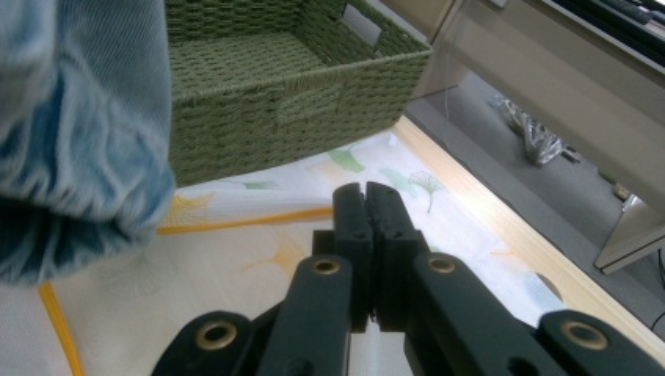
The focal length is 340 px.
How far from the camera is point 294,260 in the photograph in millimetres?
310

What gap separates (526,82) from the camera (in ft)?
4.337

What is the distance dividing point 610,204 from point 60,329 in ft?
7.188

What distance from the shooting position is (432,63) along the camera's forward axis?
1.613m

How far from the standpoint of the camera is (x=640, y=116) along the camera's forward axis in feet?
3.682

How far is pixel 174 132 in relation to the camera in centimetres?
24.8

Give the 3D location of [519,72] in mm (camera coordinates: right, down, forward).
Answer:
(740, -458, 1325)

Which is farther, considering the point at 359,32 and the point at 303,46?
the point at 303,46

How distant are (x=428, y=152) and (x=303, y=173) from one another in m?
0.194

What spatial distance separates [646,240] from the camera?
3.956ft

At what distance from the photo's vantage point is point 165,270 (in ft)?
0.890

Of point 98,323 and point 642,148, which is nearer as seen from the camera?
point 98,323

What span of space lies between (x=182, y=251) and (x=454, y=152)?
1507mm

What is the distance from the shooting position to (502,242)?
40.3 cm

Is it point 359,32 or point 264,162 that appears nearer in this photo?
point 264,162

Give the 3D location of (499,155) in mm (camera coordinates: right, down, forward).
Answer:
(847, -169, 1704)

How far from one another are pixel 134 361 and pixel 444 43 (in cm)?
160.1
